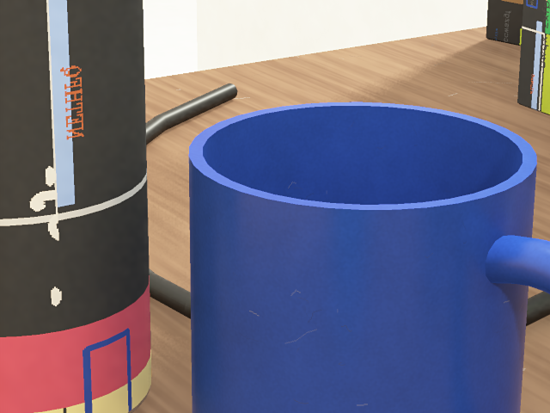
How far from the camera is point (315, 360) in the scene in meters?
0.315

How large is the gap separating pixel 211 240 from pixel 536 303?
14.7 cm

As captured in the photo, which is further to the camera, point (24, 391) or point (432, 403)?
point (24, 391)

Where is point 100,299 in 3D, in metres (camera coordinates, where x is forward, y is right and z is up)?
(0.361, -0.041, -0.022)

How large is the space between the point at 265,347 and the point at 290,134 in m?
0.068

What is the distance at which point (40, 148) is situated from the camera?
0.341 m

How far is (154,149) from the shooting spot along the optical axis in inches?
23.27

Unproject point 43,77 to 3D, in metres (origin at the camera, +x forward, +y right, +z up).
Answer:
(0.336, -0.050, 0.028)

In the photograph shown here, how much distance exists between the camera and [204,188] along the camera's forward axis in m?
0.322

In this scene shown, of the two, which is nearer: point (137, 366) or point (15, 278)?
point (15, 278)

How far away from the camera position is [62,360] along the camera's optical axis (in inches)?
14.15

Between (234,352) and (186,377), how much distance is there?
8.5 cm

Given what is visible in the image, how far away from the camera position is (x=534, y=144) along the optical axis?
0.599 metres

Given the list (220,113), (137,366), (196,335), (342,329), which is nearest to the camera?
(342,329)

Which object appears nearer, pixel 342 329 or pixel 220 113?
pixel 342 329

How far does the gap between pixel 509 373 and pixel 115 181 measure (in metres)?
0.099

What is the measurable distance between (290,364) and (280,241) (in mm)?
27

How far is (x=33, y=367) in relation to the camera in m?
0.357

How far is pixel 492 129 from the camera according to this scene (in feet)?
1.158

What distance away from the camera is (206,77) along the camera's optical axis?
68.8cm

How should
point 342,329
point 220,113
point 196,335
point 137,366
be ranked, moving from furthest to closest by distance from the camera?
point 220,113
point 137,366
point 196,335
point 342,329

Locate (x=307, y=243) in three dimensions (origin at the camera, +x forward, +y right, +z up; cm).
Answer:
(30.7, 0.6, -0.7)
